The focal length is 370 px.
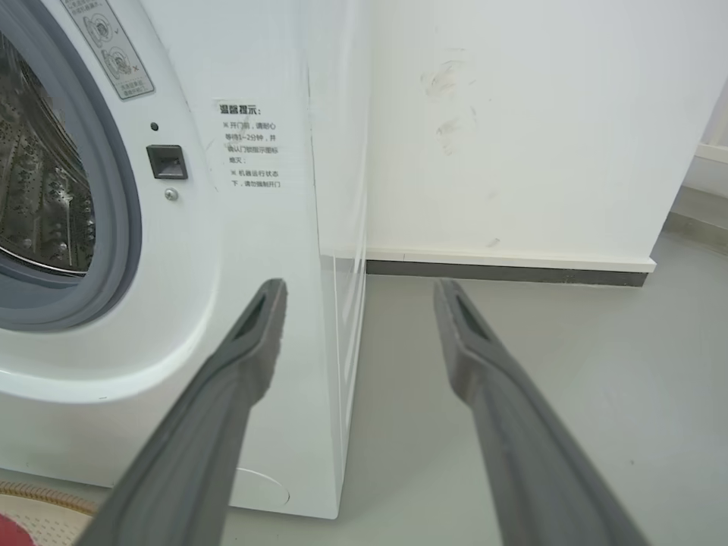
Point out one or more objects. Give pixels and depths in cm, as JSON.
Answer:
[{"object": "white wall", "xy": [516, 152], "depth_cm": 78.4}]

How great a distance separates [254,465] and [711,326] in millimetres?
979

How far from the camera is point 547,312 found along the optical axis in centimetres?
86.3

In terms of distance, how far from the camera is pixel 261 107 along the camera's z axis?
0.198 m

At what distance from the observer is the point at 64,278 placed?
1.319 ft

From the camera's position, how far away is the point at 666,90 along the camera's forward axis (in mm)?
697

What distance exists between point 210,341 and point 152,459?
25.5 centimetres

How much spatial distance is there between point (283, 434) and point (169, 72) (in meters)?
0.326

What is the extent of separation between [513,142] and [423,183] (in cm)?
19.9

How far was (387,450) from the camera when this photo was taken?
0.591 metres

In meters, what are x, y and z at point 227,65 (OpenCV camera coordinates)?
(-0.070, -0.106, 0.188)

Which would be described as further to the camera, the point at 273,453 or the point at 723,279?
the point at 723,279

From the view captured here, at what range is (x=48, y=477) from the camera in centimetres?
51.2

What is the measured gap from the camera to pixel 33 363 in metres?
0.381

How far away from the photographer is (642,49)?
663 millimetres

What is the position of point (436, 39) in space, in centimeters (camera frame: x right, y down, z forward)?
(13.3, -43.2, 68.5)

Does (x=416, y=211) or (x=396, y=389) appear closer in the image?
(x=396, y=389)
